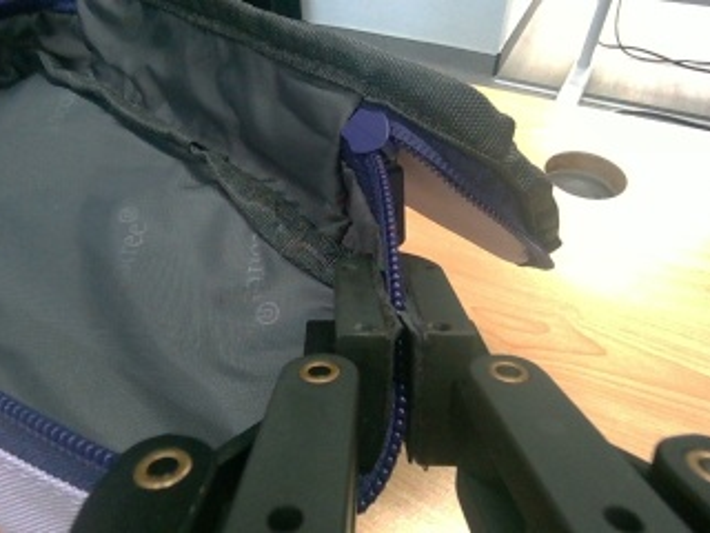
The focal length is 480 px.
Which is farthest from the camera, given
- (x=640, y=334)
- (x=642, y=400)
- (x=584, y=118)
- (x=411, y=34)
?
(x=411, y=34)

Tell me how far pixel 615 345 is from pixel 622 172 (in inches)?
5.47

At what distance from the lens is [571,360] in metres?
0.219

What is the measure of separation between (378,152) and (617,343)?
6.39 inches

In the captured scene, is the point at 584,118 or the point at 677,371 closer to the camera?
the point at 677,371

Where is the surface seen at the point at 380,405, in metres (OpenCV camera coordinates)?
(0.004, 0.023, 0.080)

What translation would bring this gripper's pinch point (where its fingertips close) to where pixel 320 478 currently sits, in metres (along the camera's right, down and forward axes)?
(-0.010, 0.017, -0.060)

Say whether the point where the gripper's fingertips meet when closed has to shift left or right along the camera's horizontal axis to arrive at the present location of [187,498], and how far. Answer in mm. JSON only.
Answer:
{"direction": "left", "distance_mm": 24}

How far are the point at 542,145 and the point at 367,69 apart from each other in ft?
0.719

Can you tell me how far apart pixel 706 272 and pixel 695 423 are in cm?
9.2

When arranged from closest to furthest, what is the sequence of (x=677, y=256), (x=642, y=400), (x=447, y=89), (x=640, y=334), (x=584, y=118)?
(x=447, y=89)
(x=642, y=400)
(x=640, y=334)
(x=677, y=256)
(x=584, y=118)

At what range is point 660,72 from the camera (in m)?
1.652

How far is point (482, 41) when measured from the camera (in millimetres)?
1459

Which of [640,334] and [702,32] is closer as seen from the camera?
[640,334]

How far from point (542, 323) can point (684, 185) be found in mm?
153

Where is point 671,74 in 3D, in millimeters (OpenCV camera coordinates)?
(1066, -649, 1642)

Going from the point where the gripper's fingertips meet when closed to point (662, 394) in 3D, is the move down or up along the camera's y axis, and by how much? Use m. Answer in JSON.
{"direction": "down", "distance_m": 0.048}

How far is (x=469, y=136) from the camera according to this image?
5.21 inches

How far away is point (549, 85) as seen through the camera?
1492 mm

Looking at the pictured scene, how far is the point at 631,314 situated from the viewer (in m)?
0.236

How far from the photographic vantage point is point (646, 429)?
19.7 cm

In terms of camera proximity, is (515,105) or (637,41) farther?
(637,41)

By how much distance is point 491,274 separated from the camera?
25.5 cm

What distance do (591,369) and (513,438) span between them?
18.1 cm

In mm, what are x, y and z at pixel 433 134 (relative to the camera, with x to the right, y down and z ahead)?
(22, -37, 136)

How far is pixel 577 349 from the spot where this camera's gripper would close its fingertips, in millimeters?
149

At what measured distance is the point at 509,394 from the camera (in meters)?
0.067
